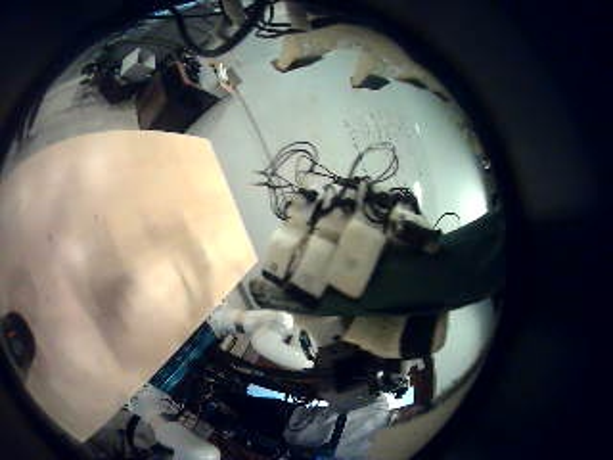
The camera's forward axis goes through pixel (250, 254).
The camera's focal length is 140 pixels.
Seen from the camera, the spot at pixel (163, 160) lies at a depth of 42.3 centimeters.
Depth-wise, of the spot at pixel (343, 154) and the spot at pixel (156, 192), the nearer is the spot at pixel (156, 192).
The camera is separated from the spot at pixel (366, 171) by 69.6 centimeters.
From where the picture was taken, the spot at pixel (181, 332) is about 40.4 centimeters away.
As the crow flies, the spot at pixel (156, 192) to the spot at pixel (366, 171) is 119.0 centimeters.
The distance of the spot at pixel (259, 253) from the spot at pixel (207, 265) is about 86.6 centimeters.
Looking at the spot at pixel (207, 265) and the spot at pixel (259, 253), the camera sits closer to the spot at pixel (207, 265).
